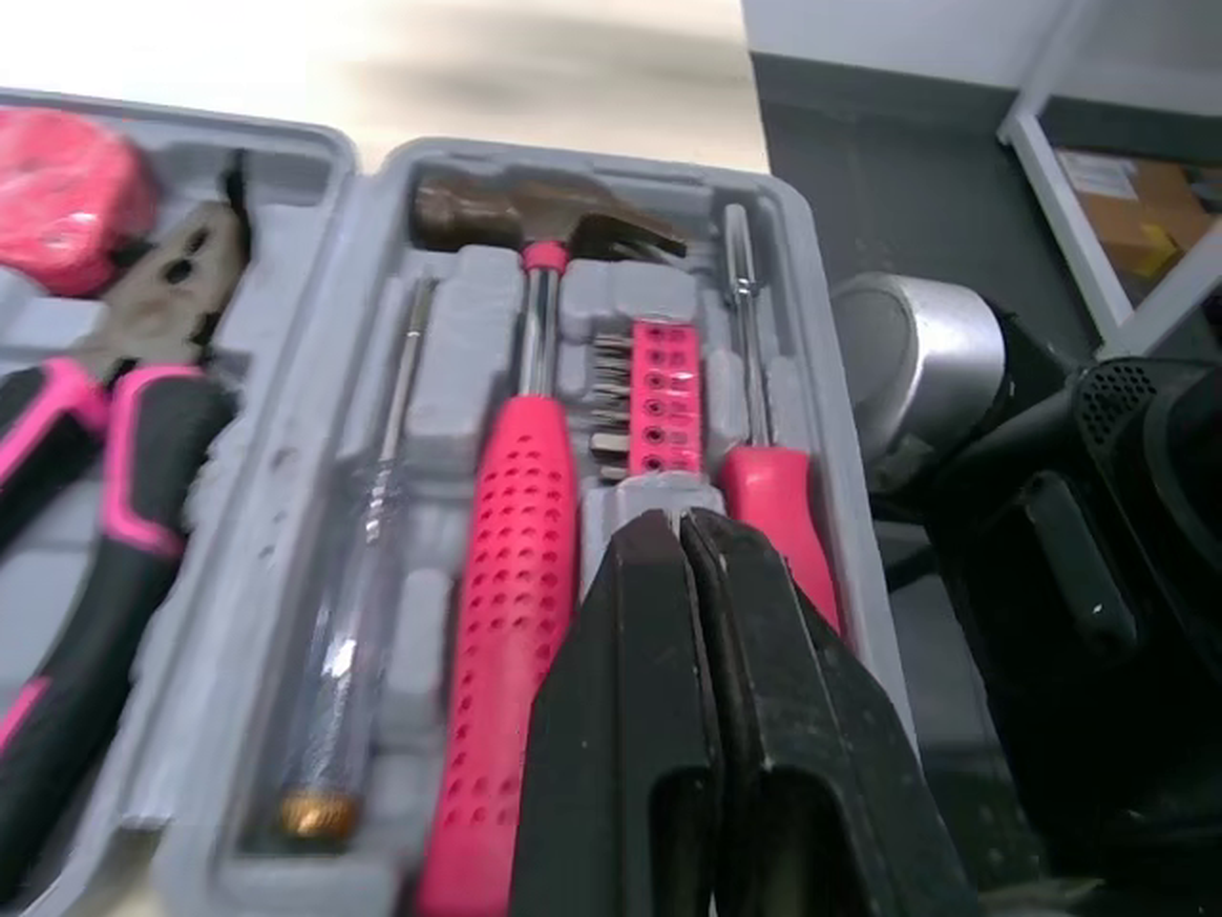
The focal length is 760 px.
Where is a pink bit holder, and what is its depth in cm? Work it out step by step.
Position in the image: (663, 388)
Opposite edges: (631, 398), (699, 398)
Size in the image = 699 − 631 = 68 px
Real size ≈ 1.6 cm
Depth = focal length × real size ÷ size in the image = 760 × 1.6 ÷ 68 = 17.9 cm
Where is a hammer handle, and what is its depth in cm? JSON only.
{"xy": [499, 572], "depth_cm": 14.2}
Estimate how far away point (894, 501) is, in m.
0.317
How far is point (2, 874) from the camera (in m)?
0.107
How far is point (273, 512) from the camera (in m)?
0.140
